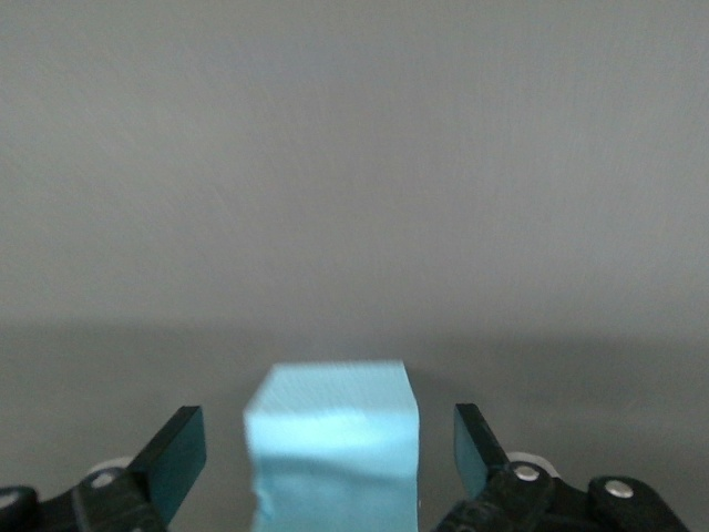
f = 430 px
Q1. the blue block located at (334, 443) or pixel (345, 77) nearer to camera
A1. The blue block located at (334, 443) is in front.

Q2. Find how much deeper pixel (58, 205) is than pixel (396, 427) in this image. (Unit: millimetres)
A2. 33mm farther.

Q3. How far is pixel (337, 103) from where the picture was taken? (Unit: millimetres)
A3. 190mm.

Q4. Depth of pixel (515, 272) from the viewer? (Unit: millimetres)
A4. Maybe 195mm.

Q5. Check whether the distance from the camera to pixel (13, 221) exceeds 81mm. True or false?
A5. True

